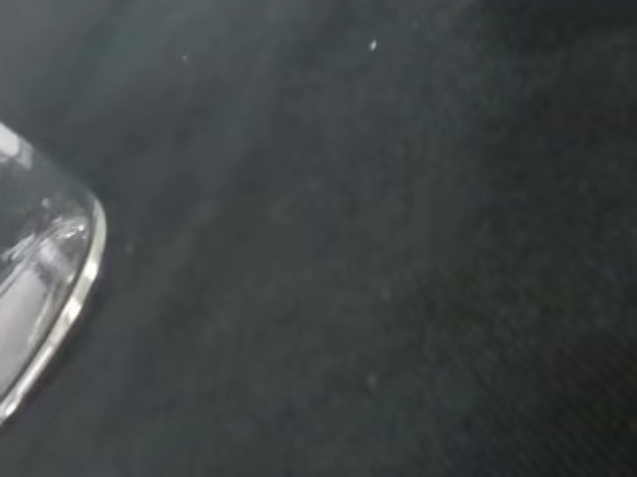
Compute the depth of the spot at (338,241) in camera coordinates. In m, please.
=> 0.149 m, roughly.
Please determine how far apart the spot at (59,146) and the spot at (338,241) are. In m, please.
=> My estimate is 0.154 m.
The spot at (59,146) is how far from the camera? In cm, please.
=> About 28.8 cm from the camera.
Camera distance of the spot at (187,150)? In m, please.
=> The depth is 0.215 m.
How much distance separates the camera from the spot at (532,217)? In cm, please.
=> The camera is 12.1 cm from the spot at (532,217).
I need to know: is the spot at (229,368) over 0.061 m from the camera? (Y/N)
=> Y.
